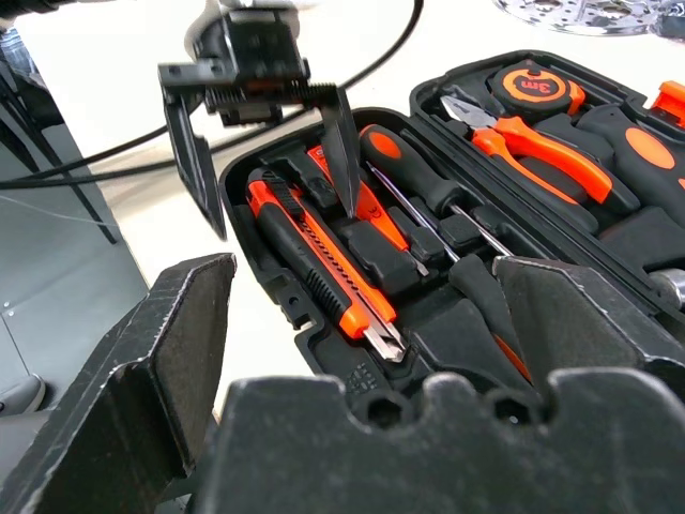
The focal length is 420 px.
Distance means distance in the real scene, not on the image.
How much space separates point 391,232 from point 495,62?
18.8 cm

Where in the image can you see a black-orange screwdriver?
(412, 177)

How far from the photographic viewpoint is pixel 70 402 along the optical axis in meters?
0.05

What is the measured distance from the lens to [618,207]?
0.24 metres

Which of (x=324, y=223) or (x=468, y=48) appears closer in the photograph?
(x=324, y=223)

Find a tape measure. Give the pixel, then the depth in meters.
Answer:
[530,86], 0.310 meters

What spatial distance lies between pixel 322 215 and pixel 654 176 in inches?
7.59

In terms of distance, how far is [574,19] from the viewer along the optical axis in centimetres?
42.5

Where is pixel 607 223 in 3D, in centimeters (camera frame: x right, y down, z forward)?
(15.1, -1.6, 24.0)

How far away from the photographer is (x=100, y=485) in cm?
5.3

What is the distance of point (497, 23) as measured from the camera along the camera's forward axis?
0.43 metres

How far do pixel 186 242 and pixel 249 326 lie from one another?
0.08m

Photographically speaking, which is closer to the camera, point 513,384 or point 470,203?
point 513,384

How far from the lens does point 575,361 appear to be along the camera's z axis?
71 mm

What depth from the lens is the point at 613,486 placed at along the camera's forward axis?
0.04 m

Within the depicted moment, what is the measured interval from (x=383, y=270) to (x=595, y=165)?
0.482ft

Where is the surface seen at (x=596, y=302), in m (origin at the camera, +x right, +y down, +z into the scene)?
(0.040, 0.008, 0.067)

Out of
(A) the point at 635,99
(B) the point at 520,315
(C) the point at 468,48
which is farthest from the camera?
(C) the point at 468,48

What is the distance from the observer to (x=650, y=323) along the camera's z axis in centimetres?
6.3
